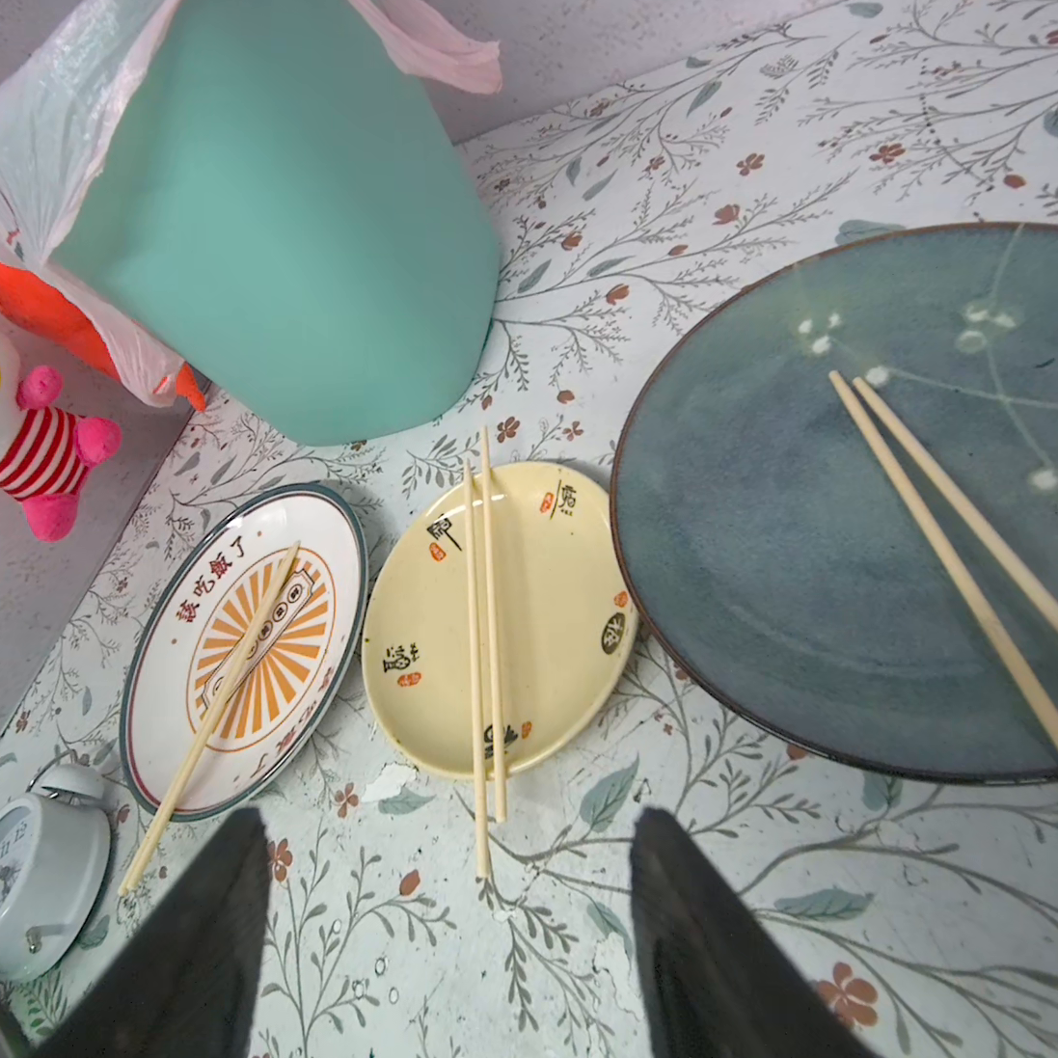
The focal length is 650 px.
[request] If the robot picked up the mint-green bin located at <285, 233> and carried it over to the white sunburst plate located at <221, 583>, would it move up or down in the image?
[reply] down
[request] In this wrist photo, which way must the white sunburst plate located at <221, 583> be shifted sideways to sit at the horizontal centre?
[reply] right
[request] Hey, can you tell me if the mint-green bin located at <285, 233> is wider than 10 cm?
[reply] yes
